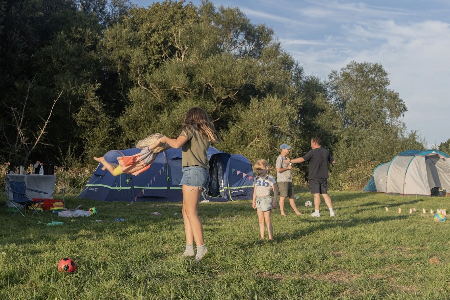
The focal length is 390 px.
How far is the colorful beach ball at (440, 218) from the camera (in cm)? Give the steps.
Opposite edges: (433, 217), (446, 217)
True size: about 26.2 cm
Size in the image = 446 - 433 = 13 px
Distance = focal length * true size / size in the image = 390 * 26.2 / 13 = 786.0 cm
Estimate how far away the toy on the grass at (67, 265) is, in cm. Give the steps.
Opposite edges: (58, 264), (76, 265)
True size: about 16.7 cm
Size in the image = sqrt((76 - 58)^2 + (265 - 264)^2) = 18 px
Distance = focal length * true size / size in the image = 390 * 16.7 / 18 = 361.8 cm
